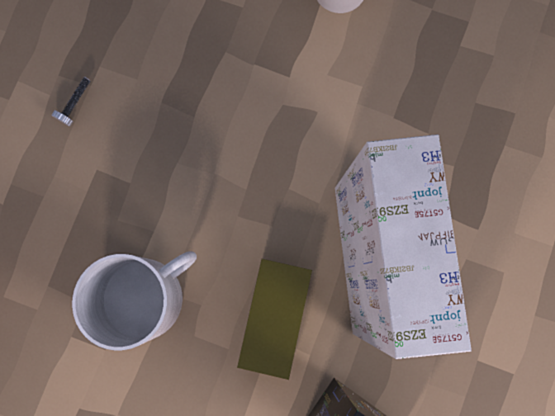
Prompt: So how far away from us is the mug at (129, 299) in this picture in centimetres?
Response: Depth: 61.2 cm.

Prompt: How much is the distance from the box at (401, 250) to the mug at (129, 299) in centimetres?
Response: approx 33.2 cm

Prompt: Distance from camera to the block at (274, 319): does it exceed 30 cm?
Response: Yes

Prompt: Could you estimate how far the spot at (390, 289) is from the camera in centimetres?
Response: Depth: 41.5 cm.

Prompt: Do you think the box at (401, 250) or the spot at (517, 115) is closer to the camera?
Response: Looks like the box at (401, 250).

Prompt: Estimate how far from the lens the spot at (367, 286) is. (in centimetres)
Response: That's 49.6 cm.

